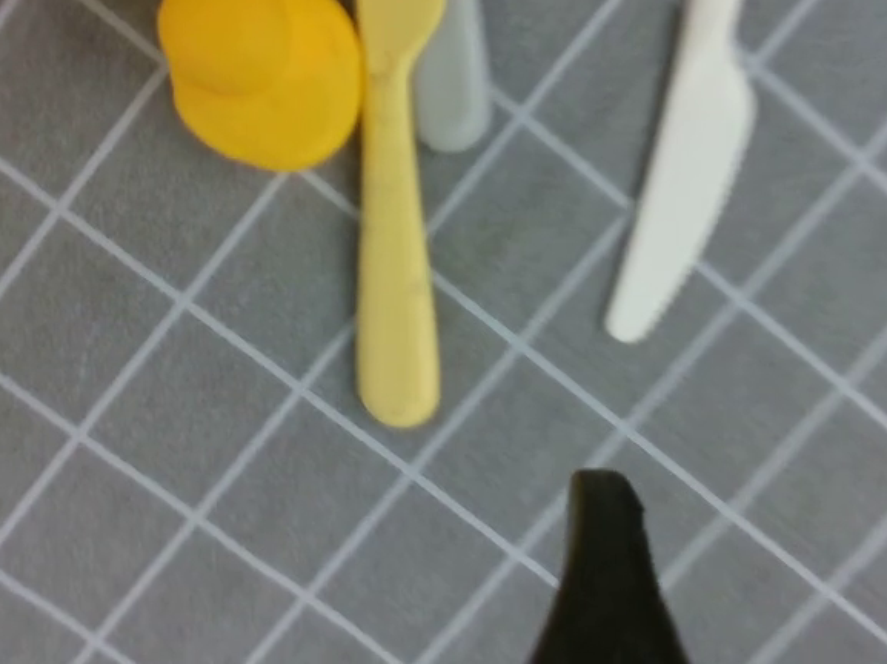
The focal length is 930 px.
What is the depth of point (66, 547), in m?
0.276
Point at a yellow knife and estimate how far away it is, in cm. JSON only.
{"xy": [394, 186], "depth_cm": 24.1}
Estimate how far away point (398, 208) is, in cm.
24.2
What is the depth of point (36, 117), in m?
0.248
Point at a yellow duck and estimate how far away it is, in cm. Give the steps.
Location: (265, 65)
Edges: (166, 55), (361, 79)
Size in the image = √((361 - 166)² + (79 - 55)²) = 196 px
True size ≈ 4.7 cm
Distance from the camera = focal length · true size / size in the image = 930 · 4.7 / 196 = 22.3 cm
